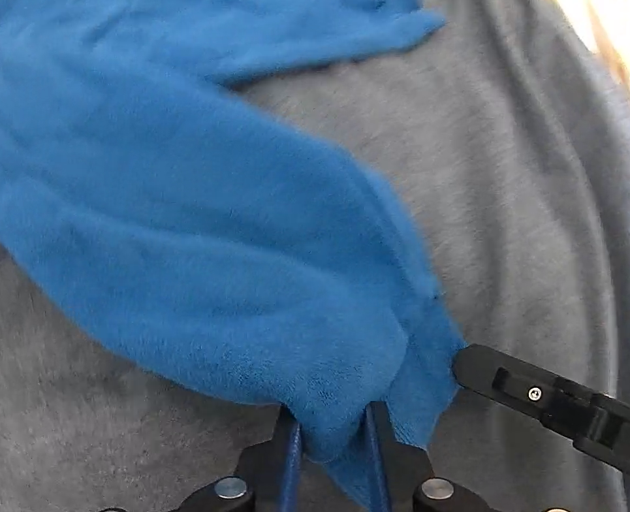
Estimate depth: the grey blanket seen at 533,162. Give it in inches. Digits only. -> 8.1
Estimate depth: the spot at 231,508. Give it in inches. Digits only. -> 2.6
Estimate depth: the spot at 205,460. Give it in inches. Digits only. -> 4.7
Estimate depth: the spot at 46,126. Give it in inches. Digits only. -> 5.2
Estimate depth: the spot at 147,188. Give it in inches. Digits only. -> 5.4
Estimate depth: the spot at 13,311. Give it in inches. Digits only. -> 4.3
